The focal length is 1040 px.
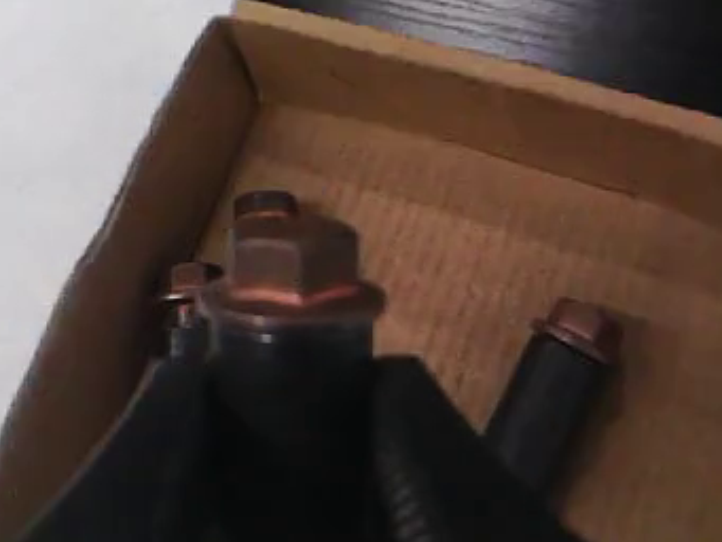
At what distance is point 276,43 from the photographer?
261mm

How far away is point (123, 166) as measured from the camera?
293 millimetres

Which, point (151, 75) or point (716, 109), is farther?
point (151, 75)

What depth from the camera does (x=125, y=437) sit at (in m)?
0.097

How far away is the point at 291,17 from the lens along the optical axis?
257mm

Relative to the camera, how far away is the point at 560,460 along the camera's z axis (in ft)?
0.810

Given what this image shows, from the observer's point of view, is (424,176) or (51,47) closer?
(424,176)

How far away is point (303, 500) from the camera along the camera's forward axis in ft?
0.350

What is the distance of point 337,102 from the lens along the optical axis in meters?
0.277

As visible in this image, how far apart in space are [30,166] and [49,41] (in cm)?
4.2

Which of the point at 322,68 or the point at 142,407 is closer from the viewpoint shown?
the point at 142,407

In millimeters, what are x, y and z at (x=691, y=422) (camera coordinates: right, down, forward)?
(75, 34, 251)

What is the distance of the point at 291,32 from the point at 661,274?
108mm

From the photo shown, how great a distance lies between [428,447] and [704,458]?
0.169 meters

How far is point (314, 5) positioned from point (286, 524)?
0.719 feet

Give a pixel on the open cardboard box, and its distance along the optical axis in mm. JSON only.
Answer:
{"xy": [545, 119], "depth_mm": 250}

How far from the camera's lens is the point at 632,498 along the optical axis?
0.248 meters

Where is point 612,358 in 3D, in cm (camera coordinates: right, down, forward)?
(5.9, 2.0, 25.3)
